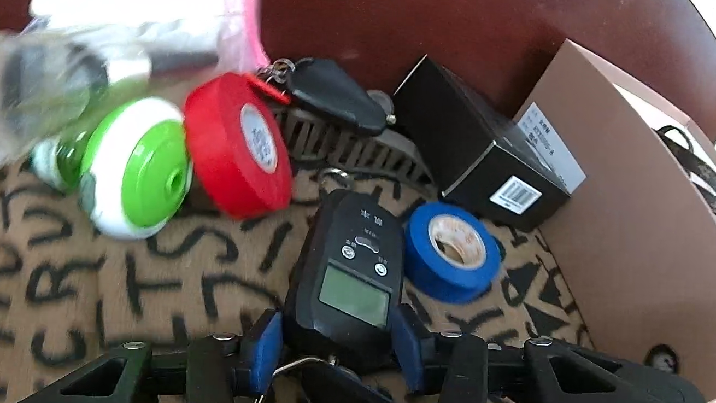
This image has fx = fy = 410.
* **the digital hanging scale measured width:** 4.5 cm
* **the digital hanging scale camera distance:** 15.9 cm
